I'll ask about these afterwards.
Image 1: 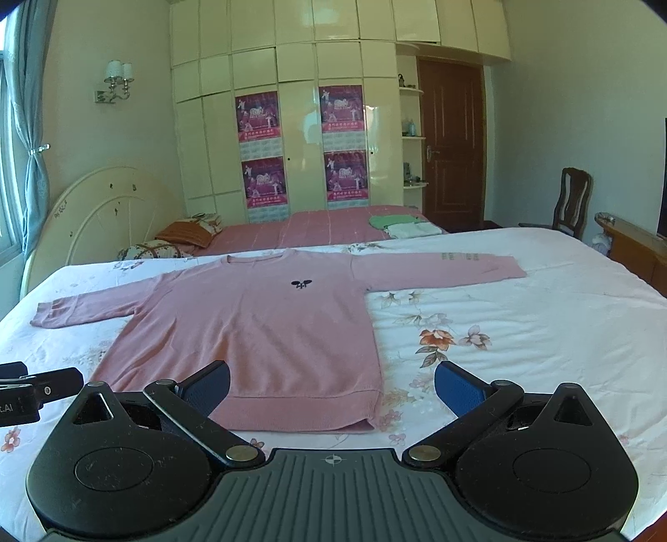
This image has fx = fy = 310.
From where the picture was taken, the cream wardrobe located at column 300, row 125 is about 2.40 m away.
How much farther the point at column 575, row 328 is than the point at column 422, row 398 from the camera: 0.07 m.
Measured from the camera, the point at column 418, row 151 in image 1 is 2.95 m away.
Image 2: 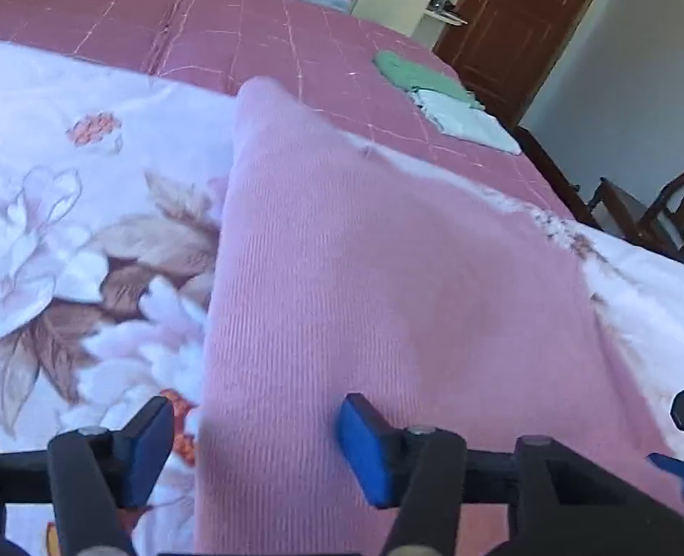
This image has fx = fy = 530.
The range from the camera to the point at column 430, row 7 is 2.38 m.
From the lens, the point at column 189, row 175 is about 0.27 m away.
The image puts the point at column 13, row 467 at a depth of 0.08 m.
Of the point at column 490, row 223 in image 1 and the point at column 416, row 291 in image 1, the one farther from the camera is the point at column 490, row 223 in image 1.
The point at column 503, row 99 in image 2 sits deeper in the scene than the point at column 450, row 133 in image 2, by 1.93 m.
